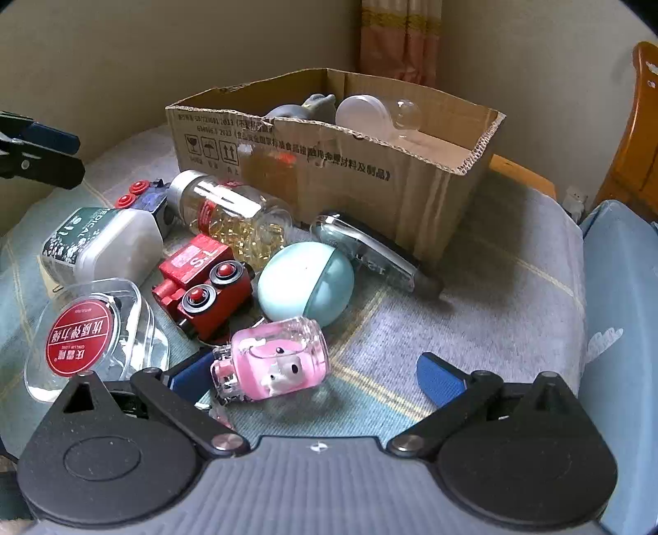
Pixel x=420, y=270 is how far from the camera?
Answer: roughly 16 cm
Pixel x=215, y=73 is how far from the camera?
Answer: roughly 47 cm
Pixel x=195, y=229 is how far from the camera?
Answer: roughly 19 cm
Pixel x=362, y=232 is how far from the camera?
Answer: roughly 17 cm
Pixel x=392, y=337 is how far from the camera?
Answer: roughly 16 cm
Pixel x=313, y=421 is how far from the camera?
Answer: roughly 13 cm
